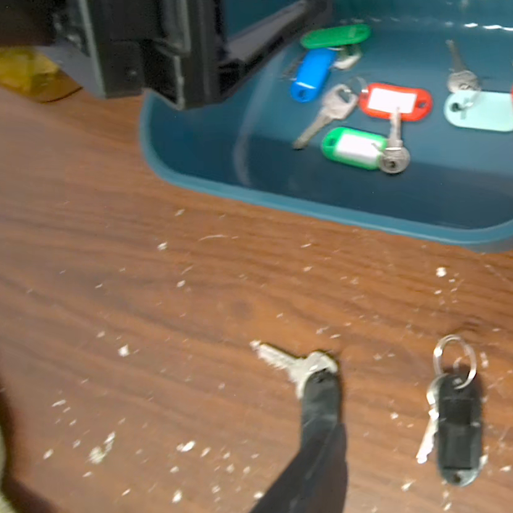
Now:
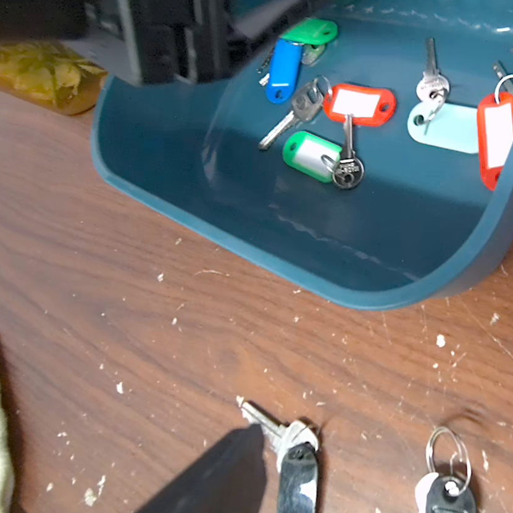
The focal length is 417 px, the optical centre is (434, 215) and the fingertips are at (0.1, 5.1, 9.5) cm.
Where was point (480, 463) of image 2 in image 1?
[480, 363]
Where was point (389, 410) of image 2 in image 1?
[399, 332]
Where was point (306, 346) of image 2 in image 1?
[318, 290]
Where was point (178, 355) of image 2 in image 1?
[187, 313]
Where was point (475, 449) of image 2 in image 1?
[475, 352]
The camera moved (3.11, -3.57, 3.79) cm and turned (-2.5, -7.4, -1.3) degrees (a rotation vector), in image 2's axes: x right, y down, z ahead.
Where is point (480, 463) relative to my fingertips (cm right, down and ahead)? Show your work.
Same point in image 1: (480, 363)
Lens distortion: small
With the camera's turn undone = (480, 363) rotated by (2.5, 7.4, 1.3) degrees = (531, 347)
Shift in y = 347 - 463 = -116 px
Pixels from centre = 347 - 215 = 132 px
Depth = (focal length * move down - pixels from centre * move ahead) / shift = (417 * (-3.57) - 132 * 3.79) / (-116) = (-1488.69 - 500.28) / (-116) = -1988.97 / (-116) = 17.1 cm
Right of the camera ~ 1.9 cm
Down from the camera ~ 9.5 cm
Offset = (right, down, depth) - fingertips = (1.9, 9.5, 17.1) - (0.1, 5.1, 9.5) = (1.8, 4.4, 7.6) cm
Between the fingers? no
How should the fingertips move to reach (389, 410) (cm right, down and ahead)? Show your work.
Same point in image 1: (399, 332)
Lens distortion: small
With the camera's turn undone = (399, 332) rotated by (2.5, 7.4, 1.3) degrees = (451, 312)
Shift in y = 312 - 410 = -98 px
Pixels from centre = 312 - 215 = 97 px
Depth = (focal length * move down - pixels from centre * move ahead) / shift = (417 * (-3.57) - 97 * 3.79) / (-98) = (-1488.69 - 367.63) / (-98) = -1856.32 / (-98) = 18.9 cm
Right of the camera ~ -2.1 cm
Down from the camera ~ 8.3 cm
Offset = (right, down, depth) - fingertips = (-2.1, 8.3, 18.9) - (0.1, 5.1, 9.5) = (-2.2, 3.2, 9.4) cm
Between the fingers? no
